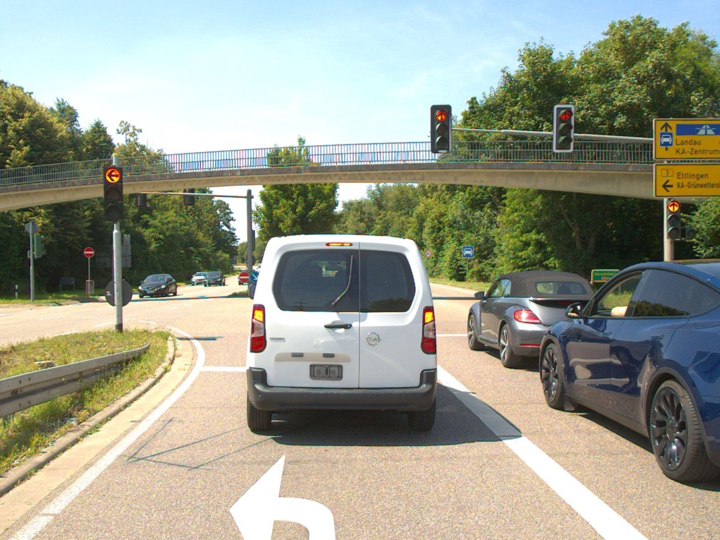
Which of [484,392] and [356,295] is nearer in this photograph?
[356,295]

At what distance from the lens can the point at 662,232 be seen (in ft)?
173

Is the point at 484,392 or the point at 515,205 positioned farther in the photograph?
the point at 515,205

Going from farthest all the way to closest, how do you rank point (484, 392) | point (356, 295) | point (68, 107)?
point (68, 107) > point (484, 392) > point (356, 295)

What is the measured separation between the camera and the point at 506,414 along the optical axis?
7959 mm

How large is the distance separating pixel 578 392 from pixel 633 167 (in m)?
27.8

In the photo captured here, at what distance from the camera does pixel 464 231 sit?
5921 centimetres

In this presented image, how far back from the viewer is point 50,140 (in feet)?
193

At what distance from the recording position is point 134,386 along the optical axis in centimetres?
907

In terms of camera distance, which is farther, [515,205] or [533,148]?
[515,205]

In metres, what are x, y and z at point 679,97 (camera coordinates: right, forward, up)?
(16.23, 38.27, 8.36)

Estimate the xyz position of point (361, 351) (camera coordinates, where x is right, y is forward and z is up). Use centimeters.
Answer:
(1, 657, -68)

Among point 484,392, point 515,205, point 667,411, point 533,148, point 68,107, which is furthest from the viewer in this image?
point 68,107

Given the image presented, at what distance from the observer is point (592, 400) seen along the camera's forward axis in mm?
7480

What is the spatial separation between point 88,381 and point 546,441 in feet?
16.4

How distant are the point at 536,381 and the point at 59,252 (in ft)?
195

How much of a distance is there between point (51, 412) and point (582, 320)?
541 centimetres

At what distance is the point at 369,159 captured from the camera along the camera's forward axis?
3656 cm

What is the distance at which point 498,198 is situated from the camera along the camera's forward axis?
5795 cm

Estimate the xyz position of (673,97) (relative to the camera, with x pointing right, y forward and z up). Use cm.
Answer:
(1602, 3844, 838)

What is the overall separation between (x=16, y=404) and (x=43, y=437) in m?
0.45

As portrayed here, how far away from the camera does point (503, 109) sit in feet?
131

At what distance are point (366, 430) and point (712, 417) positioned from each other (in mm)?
2984
